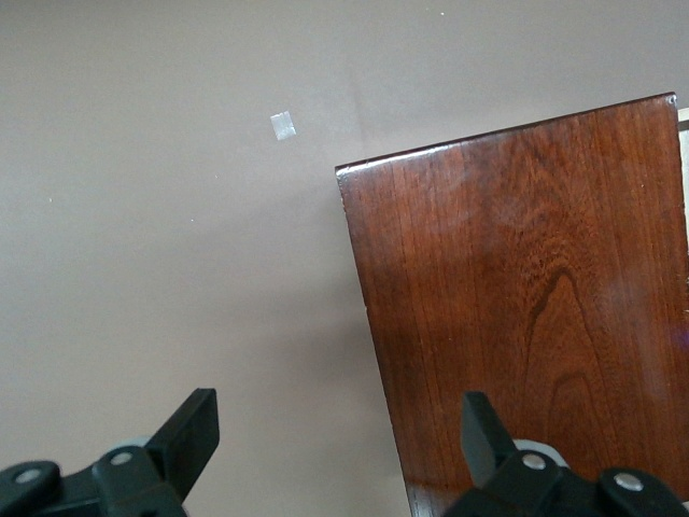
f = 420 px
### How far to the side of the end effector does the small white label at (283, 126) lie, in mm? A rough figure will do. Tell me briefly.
Best guess: 69 mm to the left.

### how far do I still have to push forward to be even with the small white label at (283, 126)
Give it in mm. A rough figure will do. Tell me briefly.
Looks like 369 mm.

